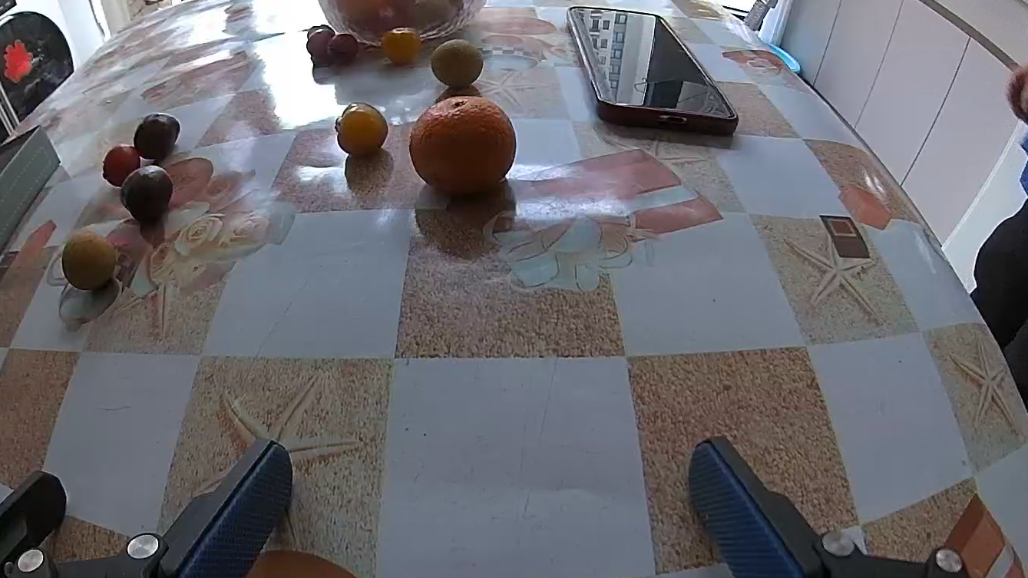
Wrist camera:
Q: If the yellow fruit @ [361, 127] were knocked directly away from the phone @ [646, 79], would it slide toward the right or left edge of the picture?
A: left
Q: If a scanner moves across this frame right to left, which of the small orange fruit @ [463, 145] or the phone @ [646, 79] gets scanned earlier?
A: the phone
